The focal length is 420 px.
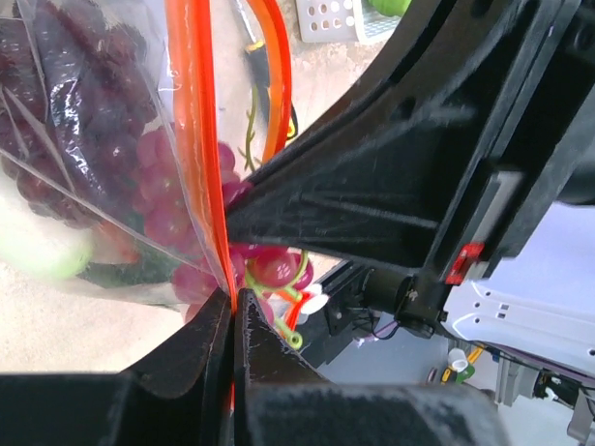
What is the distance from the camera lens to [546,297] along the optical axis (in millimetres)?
787

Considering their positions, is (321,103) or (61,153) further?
(321,103)

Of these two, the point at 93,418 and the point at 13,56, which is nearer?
the point at 93,418

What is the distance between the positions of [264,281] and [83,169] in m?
0.083

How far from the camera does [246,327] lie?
101 millimetres

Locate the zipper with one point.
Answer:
[188, 135]

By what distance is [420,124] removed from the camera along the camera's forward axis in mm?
130

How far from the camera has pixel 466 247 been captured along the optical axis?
5.95 inches

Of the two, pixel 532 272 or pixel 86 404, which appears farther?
pixel 532 272

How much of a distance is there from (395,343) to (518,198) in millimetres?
688

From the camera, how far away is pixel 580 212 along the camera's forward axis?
0.700 m

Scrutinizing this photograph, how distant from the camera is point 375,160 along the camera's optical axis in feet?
0.465

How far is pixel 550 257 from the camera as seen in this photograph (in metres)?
0.756

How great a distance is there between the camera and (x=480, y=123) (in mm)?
124

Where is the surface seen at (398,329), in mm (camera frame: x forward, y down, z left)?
(767, 191, -178)

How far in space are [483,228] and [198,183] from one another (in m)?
0.096

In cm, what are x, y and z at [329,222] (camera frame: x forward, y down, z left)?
(15.7, 0.0, -1.1)

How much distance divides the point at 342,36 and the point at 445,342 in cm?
77.5
